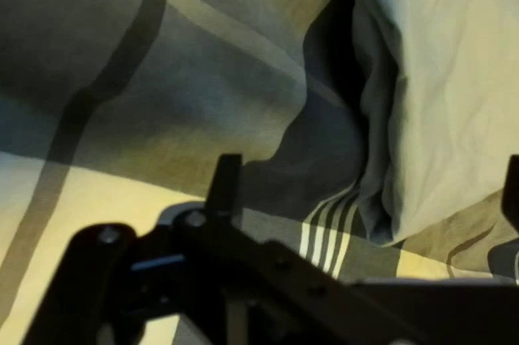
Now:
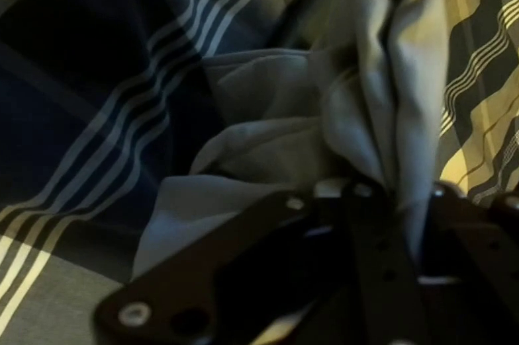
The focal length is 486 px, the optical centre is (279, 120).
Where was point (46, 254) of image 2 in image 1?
[346, 235]
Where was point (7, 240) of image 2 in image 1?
[321, 228]
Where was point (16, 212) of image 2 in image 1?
[324, 205]
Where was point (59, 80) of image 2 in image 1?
[347, 88]
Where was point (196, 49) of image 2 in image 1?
hidden
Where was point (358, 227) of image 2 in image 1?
on the gripper
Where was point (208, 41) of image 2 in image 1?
hidden
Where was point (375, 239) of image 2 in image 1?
on the gripper
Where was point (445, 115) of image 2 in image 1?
out of view
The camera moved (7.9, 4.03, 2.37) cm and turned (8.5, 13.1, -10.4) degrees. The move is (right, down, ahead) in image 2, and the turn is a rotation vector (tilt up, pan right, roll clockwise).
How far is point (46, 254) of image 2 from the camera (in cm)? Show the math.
Same point in image 1: (346, 235)
Lens distortion: small
Corrected for the turn = (346, 235) rotated by (-8.5, -13.1, 10.4) degrees = (206, 315)
Disparity in x = 206 - 46 = 160 px
Pixels from centre = 206 - 279 = -73 px
Depth = (focal length * move right - pixels from centre * move ahead) / disparity = (486 * 7.9 - (-73) * 2.37) / 160 = (3839.4 - (-173.01)) / 160 = 4012.41 / 160 = 25.1 cm
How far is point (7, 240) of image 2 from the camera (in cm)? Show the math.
Same point in image 1: (321, 228)
Lens distortion: small
Corrected for the turn = (321, 228) rotated by (-8.5, -13.1, 10.4) degrees = (181, 304)
Disparity in x = 181 - 7 = 174 px
Pixels from centre = 181 - 279 = -98 px
Depth = (focal length * move right - pixels from centre * move ahead) / disparity = (486 * 7.9 - (-98) * 2.37) / 174 = (3839.4 - (-232.26)) / 174 = 4071.66 / 174 = 23.4 cm
